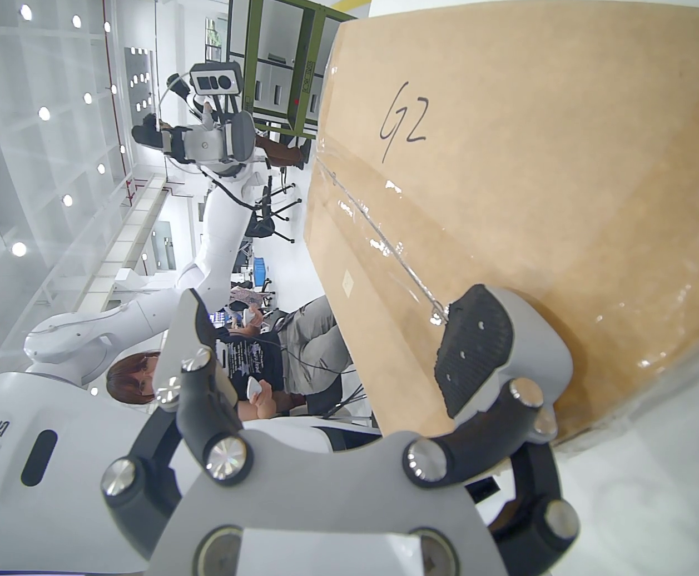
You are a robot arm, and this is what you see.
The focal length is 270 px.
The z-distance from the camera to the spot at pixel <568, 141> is 7.2 centimetres.
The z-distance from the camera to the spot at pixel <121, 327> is 51.6 centimetres.
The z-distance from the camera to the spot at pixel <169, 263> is 523.1 centimetres.
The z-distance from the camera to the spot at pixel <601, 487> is 19.9 centimetres.
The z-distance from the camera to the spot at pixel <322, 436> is 54.5 centimetres.
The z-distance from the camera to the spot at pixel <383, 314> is 18.0 centimetres.
